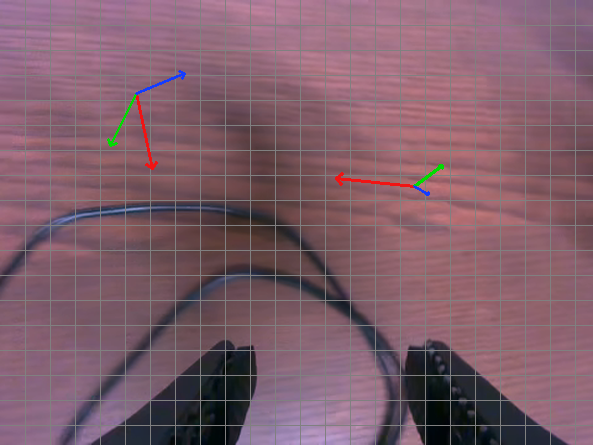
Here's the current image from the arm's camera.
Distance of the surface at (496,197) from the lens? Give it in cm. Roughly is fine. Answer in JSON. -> {"value_cm": 26}
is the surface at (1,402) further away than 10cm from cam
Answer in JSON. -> {"value": true}
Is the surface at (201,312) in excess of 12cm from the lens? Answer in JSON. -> {"value": true}
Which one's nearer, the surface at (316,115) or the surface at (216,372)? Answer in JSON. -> {"value": "surface at (216,372)"}
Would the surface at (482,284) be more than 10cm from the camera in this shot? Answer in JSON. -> {"value": true}
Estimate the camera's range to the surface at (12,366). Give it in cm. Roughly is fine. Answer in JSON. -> {"value_cm": 20}
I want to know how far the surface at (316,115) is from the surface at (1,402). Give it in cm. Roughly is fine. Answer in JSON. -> {"value_cm": 22}
